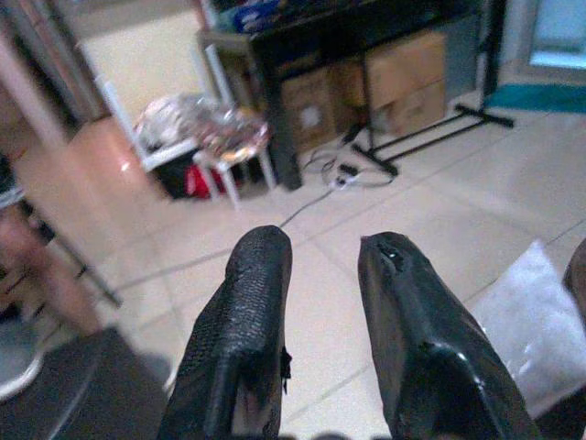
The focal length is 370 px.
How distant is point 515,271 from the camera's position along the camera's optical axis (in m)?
0.677

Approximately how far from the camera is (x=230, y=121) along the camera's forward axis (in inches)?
57.64

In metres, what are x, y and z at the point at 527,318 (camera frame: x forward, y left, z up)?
(0.601, -0.372, -0.158)

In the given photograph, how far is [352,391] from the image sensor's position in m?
0.930

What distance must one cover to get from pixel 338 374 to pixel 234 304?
99.5 cm

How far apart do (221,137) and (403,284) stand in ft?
4.912

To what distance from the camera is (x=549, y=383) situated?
57.8 cm

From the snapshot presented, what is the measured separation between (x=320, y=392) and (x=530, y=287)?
0.561 meters

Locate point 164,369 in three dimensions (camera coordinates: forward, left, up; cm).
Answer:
(105.6, 37.5, -42.2)

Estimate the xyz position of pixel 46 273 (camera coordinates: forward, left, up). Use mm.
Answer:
(955, 643, -136)

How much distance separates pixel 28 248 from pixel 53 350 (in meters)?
0.267

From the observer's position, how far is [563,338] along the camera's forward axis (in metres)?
0.555

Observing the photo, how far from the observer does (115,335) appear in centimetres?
85.9

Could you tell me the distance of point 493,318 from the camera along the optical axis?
2.194ft

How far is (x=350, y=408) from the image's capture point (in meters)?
0.902

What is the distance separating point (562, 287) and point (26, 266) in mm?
1160

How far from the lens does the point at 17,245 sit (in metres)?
0.903
